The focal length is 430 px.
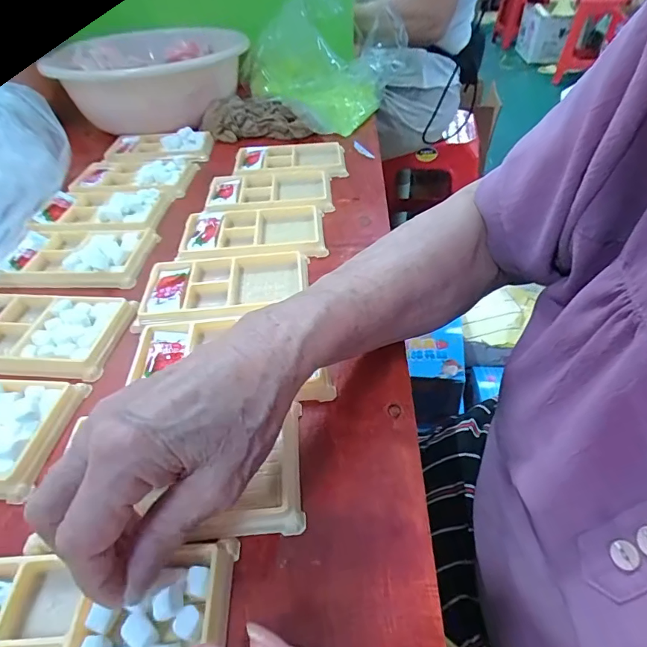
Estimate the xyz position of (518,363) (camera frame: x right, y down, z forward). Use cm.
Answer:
(12.2, 2.5, 27.2)

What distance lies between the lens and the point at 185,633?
18.1 centimetres

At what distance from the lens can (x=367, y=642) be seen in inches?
7.30

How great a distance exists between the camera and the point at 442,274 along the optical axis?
0.895 ft

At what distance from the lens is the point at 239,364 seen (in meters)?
0.186

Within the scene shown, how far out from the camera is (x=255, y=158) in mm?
526

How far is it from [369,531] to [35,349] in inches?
10.09

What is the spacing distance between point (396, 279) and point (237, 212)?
0.247 m

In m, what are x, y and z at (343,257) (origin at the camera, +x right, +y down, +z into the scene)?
(0.018, -0.060, 0.395)

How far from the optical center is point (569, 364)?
0.227m

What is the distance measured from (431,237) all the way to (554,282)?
8.4 centimetres

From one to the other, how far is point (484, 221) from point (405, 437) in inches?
5.78

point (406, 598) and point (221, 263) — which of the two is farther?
point (221, 263)

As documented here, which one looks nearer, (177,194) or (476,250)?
(476,250)

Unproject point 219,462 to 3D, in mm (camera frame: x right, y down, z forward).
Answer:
(-41, 55, 173)

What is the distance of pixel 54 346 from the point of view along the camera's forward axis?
30.9 cm

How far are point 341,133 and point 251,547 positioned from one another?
53.1 cm

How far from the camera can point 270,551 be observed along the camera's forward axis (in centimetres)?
21.5

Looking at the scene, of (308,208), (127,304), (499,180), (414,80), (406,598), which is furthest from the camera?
(414,80)

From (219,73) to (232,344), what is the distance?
527 millimetres

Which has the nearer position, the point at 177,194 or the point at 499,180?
the point at 499,180

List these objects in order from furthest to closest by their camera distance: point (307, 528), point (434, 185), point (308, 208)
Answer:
point (434, 185)
point (308, 208)
point (307, 528)

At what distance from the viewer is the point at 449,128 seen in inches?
43.49
